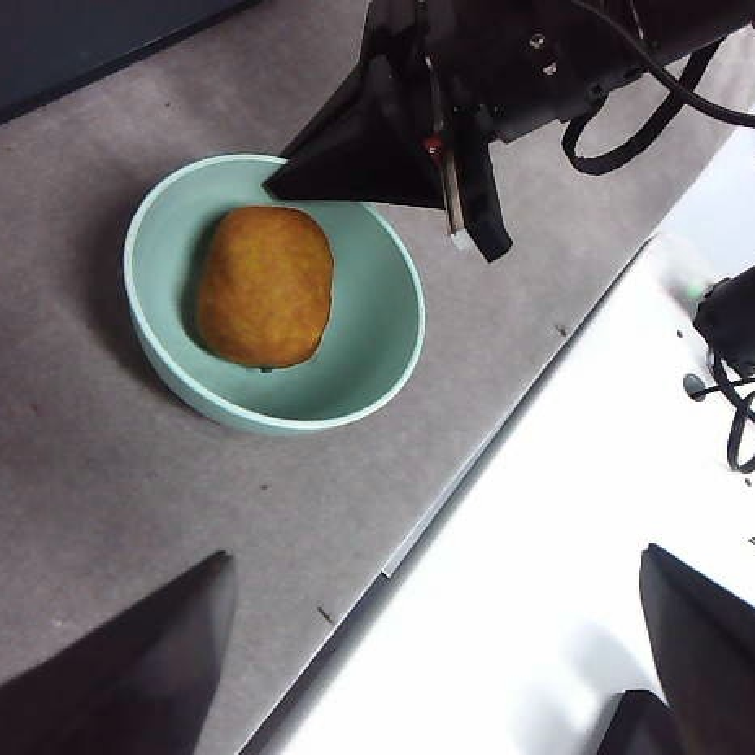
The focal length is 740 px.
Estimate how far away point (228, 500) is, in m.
0.307
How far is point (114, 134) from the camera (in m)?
0.335
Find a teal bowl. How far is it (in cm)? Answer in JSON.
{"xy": [368, 353], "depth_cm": 33.0}
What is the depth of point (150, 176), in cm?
33.7
